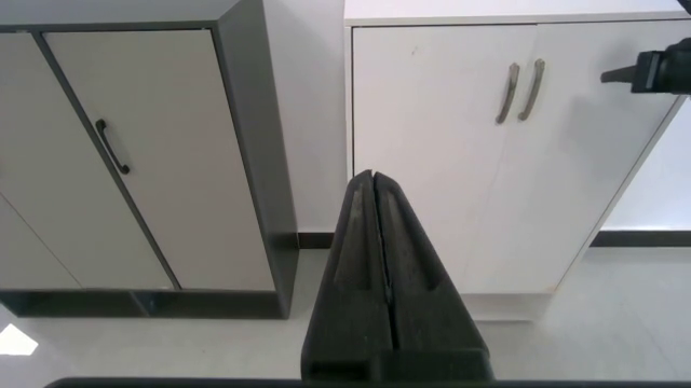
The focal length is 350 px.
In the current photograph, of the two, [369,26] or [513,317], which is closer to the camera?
[369,26]

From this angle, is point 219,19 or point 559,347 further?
point 559,347

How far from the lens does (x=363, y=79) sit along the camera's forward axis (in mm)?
575

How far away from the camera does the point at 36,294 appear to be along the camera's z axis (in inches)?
43.41

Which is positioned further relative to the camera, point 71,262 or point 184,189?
point 71,262

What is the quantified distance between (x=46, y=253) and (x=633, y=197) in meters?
1.769

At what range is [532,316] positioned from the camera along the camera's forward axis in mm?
1074

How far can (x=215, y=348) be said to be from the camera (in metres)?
1.053

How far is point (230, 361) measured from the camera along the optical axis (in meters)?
1.028

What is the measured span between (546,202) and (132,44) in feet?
2.692

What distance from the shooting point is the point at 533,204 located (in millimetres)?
753

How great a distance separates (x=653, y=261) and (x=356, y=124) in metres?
1.250

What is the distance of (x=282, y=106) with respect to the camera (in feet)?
3.156

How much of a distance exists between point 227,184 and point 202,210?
0.350ft

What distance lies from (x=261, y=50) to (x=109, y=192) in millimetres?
449

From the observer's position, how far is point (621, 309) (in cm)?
110.4

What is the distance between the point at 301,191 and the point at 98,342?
76.2cm

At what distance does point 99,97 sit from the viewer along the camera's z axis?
61.3cm

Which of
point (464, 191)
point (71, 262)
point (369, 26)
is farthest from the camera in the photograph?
point (71, 262)

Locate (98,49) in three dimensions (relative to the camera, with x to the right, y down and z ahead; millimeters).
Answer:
(-383, -237, 559)

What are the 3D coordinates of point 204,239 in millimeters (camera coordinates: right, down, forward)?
(-331, 97, 860)

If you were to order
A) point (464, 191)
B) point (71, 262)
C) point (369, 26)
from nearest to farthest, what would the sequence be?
point (369, 26) < point (464, 191) < point (71, 262)

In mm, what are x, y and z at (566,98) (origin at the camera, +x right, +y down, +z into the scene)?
(374, -169, 591)
